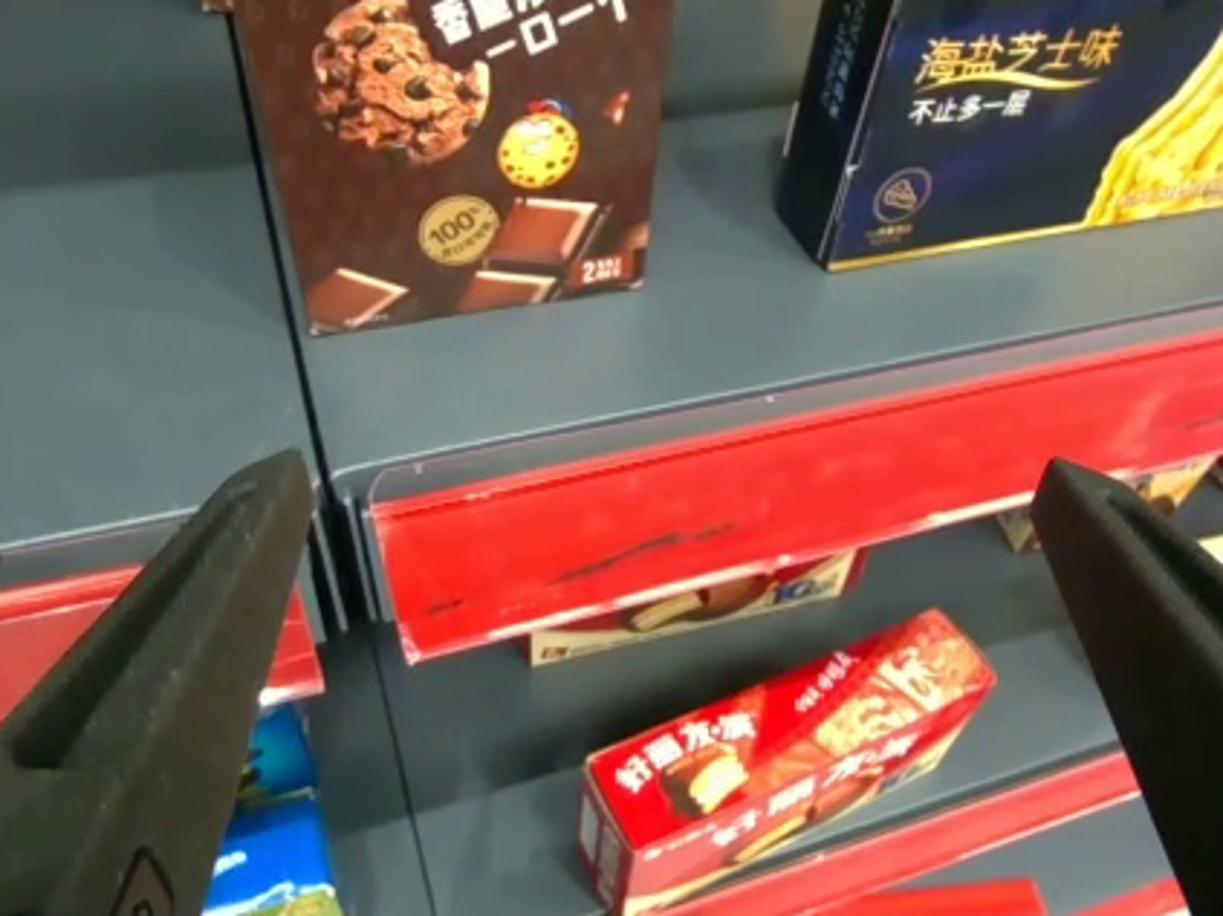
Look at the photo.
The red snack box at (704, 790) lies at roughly 0.46 m from the camera.
